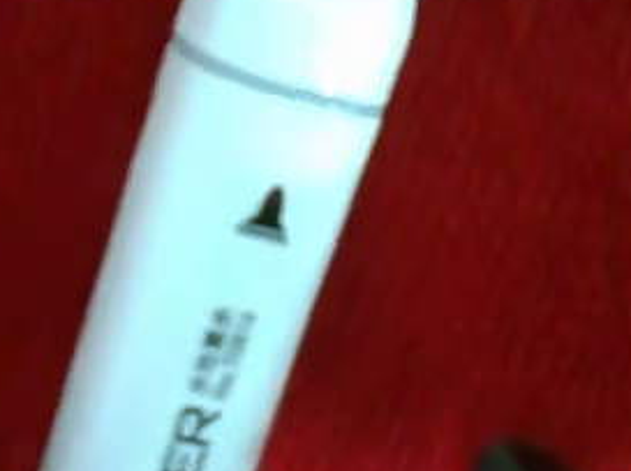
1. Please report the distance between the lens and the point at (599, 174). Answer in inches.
4.9
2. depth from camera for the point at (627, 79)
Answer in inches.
4.8
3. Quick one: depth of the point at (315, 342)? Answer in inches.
4.9
